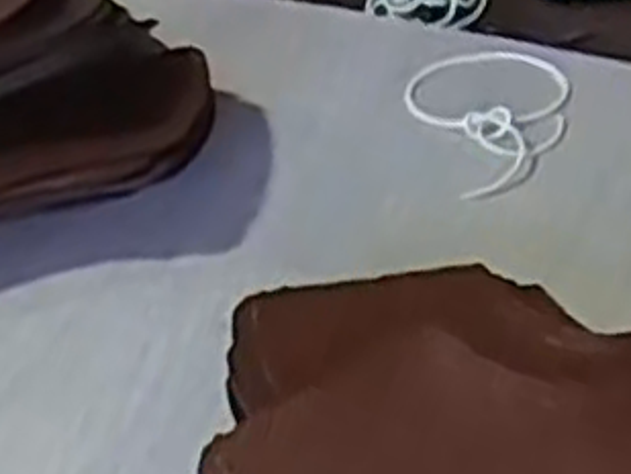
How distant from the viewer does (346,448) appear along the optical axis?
0.33m

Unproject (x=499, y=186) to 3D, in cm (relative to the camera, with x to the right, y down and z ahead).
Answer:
(6.3, -1.7, 44.4)

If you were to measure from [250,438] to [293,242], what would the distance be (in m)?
0.11

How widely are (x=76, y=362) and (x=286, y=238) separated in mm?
83

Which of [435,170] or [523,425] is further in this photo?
[435,170]

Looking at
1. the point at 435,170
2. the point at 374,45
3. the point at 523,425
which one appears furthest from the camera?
the point at 374,45

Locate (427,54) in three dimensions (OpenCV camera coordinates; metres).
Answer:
(0.045, -0.072, 0.514)

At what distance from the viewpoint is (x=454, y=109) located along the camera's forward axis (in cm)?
48.2

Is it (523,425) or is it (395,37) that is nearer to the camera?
(523,425)

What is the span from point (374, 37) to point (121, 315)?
0.598ft

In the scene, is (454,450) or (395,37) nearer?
(454,450)

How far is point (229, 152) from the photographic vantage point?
47.3 centimetres

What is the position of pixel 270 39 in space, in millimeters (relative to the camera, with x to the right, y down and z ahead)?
(-17, -79, 528)

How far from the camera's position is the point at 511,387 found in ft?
1.09

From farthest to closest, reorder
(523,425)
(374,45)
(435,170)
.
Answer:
(374,45) → (435,170) → (523,425)

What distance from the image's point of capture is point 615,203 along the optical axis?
432 mm

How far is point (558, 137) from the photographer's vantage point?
0.46 metres

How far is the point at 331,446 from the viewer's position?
330 mm

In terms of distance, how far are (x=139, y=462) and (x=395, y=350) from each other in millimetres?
79

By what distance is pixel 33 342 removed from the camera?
406mm

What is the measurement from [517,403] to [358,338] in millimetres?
51

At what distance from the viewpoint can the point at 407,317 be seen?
0.36 m

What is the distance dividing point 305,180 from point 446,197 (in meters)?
0.05
